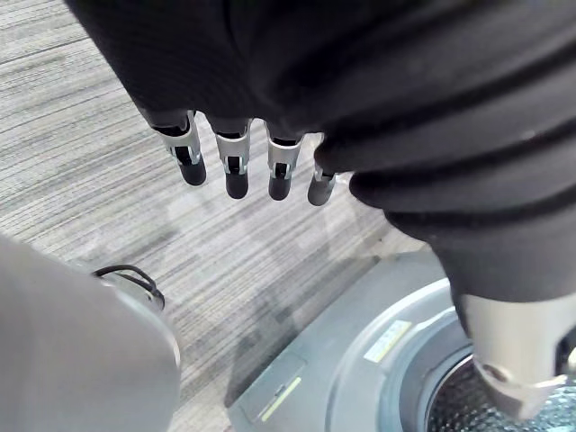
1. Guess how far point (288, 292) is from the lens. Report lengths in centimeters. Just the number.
64.4
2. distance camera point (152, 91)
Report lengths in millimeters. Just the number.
81
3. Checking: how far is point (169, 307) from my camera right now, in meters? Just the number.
0.547
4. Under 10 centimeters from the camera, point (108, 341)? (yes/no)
no
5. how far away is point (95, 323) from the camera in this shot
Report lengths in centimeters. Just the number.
16.1
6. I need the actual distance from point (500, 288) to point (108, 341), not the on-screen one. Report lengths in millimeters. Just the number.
210
